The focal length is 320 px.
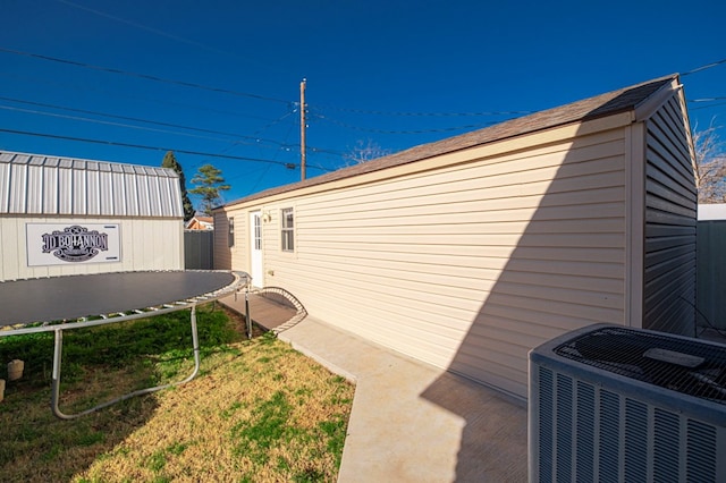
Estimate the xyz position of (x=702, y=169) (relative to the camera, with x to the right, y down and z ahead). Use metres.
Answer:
(15.06, -3.19, 14.19)

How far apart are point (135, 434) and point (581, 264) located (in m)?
3.96

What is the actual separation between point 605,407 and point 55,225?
9.54m

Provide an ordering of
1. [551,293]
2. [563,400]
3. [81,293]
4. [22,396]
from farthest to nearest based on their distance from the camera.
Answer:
[81,293] > [22,396] > [551,293] > [563,400]

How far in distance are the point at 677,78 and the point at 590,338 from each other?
11.7 feet

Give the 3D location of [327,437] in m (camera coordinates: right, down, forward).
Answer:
(-0.29, 1.58, 2.59)

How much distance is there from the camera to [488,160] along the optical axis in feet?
10.5

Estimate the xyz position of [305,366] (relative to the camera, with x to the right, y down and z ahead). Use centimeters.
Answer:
(-70, 154, 394)

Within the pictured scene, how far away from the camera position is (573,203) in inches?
105

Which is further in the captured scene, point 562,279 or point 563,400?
point 562,279

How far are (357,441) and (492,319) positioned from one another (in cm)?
171

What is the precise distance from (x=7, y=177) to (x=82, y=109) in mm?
5115

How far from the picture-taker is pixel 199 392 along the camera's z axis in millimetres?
3371

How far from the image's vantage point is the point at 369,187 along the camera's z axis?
186 inches

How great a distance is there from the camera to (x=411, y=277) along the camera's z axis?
409cm

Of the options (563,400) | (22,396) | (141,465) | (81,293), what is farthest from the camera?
(81,293)

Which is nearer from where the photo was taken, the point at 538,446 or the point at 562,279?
the point at 538,446

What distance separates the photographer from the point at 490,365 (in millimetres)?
3234

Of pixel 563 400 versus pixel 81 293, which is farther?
pixel 81 293

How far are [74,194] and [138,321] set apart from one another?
11.5 feet

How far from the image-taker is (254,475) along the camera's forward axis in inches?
86.1

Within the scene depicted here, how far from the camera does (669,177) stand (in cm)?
321

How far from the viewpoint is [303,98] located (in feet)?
42.8
